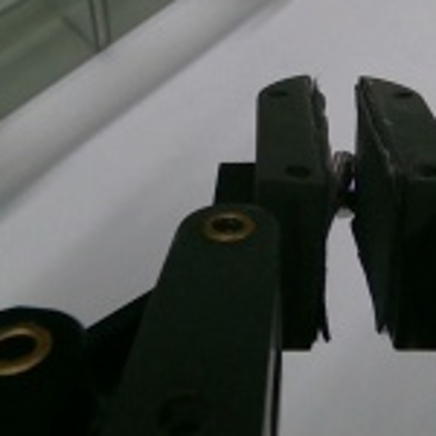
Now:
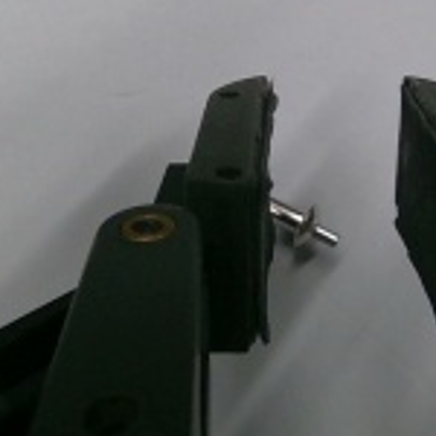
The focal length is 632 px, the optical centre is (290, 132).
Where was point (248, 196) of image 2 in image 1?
on the gripper
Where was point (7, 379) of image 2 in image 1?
on the gripper
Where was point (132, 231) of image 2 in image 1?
on the gripper
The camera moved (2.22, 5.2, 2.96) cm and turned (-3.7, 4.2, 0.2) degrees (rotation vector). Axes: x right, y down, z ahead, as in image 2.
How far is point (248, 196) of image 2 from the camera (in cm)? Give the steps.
Same point in image 1: it moves with the camera, so can't triangulate
Estimated depth ≈ 7.4 cm
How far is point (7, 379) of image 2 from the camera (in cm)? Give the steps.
Same point in image 1: it moves with the camera, so can't triangulate
Estimated depth ≈ 6.1 cm
